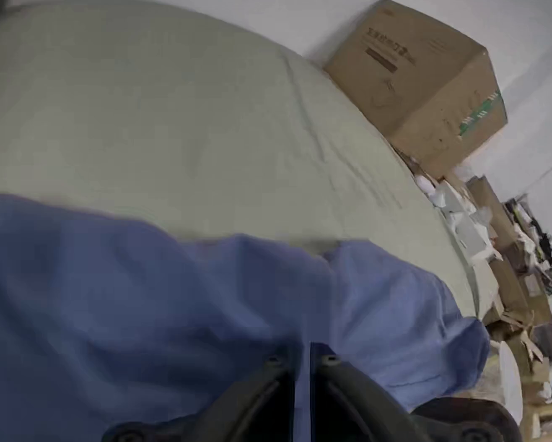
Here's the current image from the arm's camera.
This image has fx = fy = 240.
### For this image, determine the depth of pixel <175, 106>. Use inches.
I'd say 9.0 in.

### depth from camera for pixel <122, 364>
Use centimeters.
Its depth is about 8.5 cm.

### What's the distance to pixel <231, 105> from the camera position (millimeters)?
I'd estimate 286 mm.

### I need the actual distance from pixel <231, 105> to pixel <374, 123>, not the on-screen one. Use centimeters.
Somewhere around 65.7 cm.

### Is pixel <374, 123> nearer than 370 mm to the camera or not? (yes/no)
no

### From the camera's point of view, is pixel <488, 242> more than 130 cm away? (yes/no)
no

